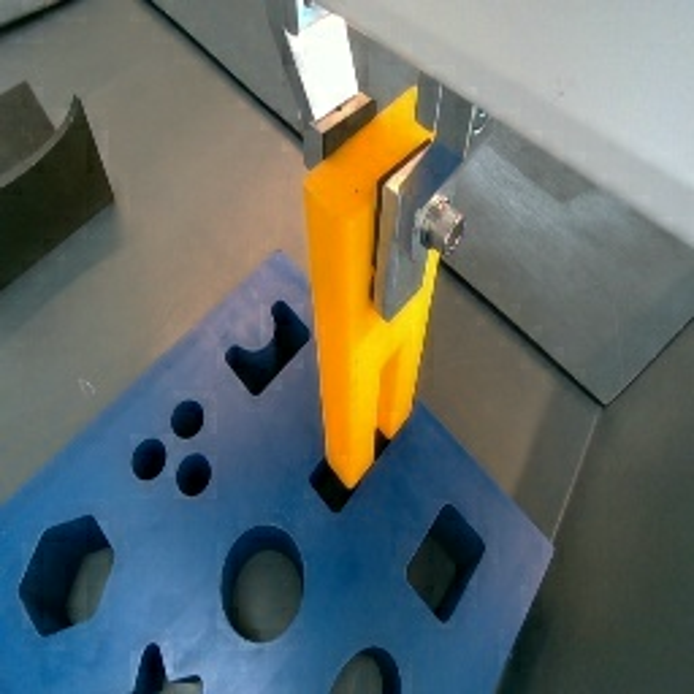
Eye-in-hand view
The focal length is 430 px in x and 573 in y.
- Does the spot at pixel x=329, y=622 lie farther from the camera than the spot at pixel x=494, y=397? True or false?
- false
- Quick one: the spot at pixel x=153, y=662 nearer the lens than the spot at pixel x=123, y=264? True or false?
- true
- Is the spot at pixel x=277, y=540 nearer to the point the photo was taken from than the spot at pixel x=351, y=172? True or false?
- false
- Estimate the camera's range to the spot at pixel x=58, y=429. (in m) Tell me briefly.
- I'd say 0.289 m.
- how far apart the spot at pixel x=58, y=429 and the spot at pixel x=153, y=662
(in m) Tell me briefly.
- approx 0.148 m
